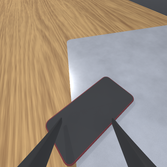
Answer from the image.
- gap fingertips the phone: 9 mm
